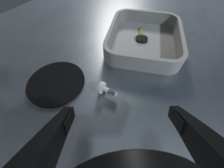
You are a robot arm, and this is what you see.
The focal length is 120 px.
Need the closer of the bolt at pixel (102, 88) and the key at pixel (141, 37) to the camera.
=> The bolt is closest.
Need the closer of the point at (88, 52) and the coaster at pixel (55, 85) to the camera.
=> The coaster at pixel (55, 85) is closest.
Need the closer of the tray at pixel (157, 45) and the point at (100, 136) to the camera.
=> The point at (100, 136) is closest.
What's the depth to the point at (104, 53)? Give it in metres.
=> That's 0.223 m.
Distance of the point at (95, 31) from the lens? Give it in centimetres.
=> Roughly 29.9 cm from the viewpoint.
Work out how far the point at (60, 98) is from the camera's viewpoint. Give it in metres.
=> Around 0.187 m.
